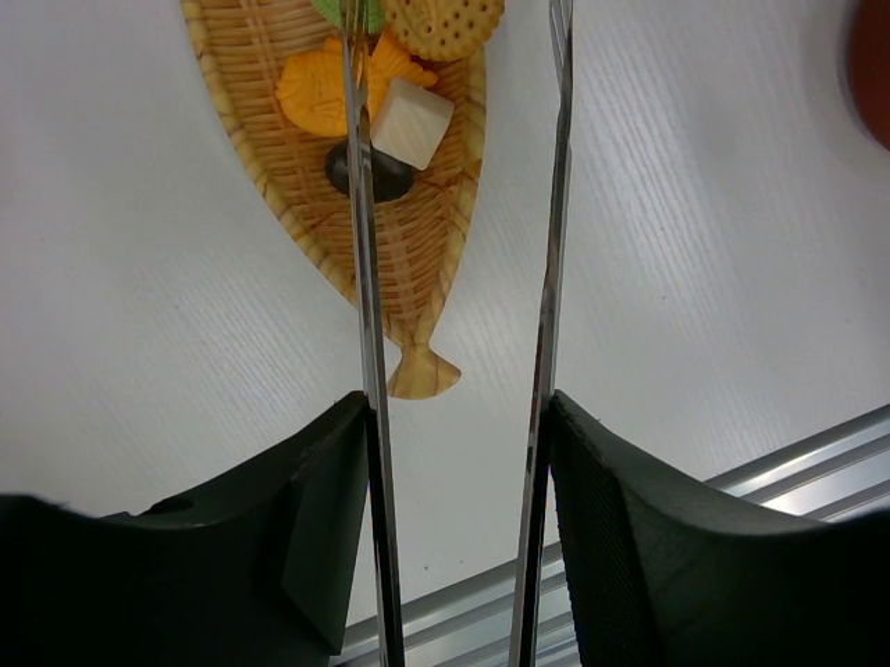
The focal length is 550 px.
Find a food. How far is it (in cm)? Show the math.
Location: (437, 28)
Opposite edges: (394, 30), (492, 30)
Span in pixels = 492 - 394 = 98 px
Actual span: about 3.8 cm
Depth = focal length * actual span / span in pixels = 550 * 3.8 / 98 = 21.3 cm
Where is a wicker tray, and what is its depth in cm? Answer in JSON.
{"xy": [245, 40], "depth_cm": 21.2}
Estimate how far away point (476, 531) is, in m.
0.311
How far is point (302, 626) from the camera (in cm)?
8.6
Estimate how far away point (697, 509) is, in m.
0.071
